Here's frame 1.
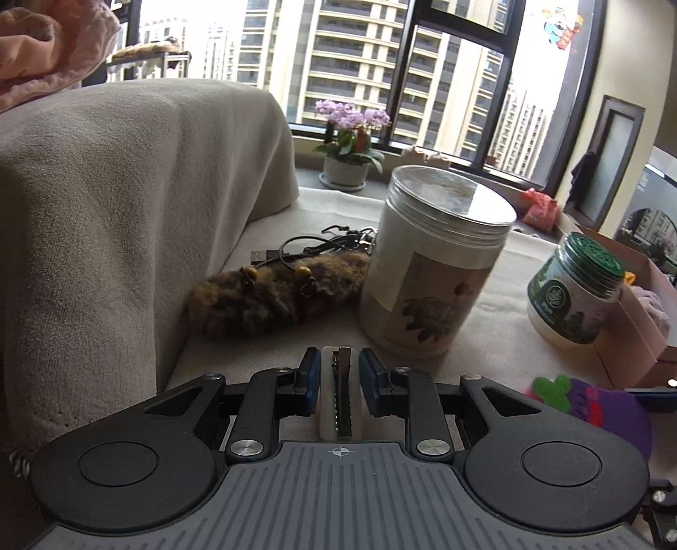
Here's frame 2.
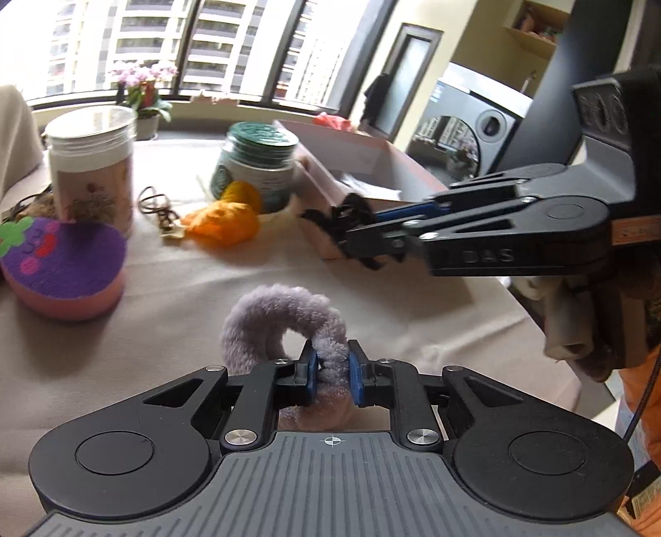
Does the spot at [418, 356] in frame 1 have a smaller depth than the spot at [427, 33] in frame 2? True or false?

True

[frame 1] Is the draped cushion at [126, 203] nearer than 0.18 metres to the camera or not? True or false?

True

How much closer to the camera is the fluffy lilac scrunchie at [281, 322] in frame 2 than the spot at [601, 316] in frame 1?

0.057 metres

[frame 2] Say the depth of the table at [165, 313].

Approximately 0.191 metres

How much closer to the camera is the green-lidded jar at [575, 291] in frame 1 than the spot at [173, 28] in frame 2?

1.125 metres

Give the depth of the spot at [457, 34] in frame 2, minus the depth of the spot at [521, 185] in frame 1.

-0.664 metres

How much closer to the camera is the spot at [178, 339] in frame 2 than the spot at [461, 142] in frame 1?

1.805 metres

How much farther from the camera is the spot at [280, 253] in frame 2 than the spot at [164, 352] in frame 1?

0.112 metres

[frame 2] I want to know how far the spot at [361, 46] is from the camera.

Approximately 1.981 metres

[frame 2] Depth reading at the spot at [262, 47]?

Approximately 1.717 metres

